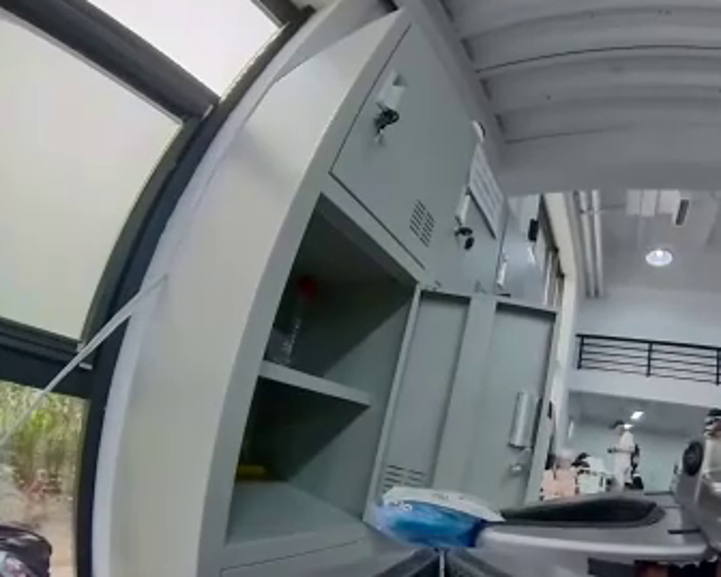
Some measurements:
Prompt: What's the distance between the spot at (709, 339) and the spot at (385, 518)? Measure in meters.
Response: 7.643 m.

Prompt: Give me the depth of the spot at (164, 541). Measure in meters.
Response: 0.295 m.

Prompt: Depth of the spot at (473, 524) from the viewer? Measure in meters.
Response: 0.114 m.

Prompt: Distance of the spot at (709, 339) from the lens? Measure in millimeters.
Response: 4040 mm.

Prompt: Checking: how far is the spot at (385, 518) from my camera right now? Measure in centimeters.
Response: 11.9 cm.

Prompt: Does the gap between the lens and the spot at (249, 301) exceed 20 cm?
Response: Yes.

